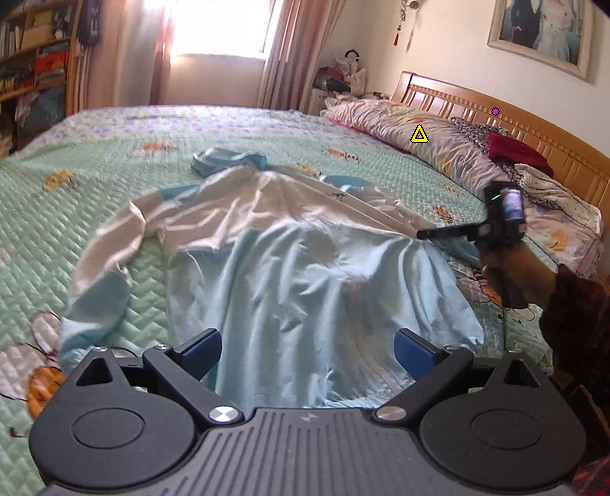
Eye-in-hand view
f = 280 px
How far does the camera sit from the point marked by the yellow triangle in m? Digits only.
1.166

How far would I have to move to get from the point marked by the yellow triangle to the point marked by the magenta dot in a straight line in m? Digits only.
0.616

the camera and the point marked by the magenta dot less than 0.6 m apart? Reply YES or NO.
NO.

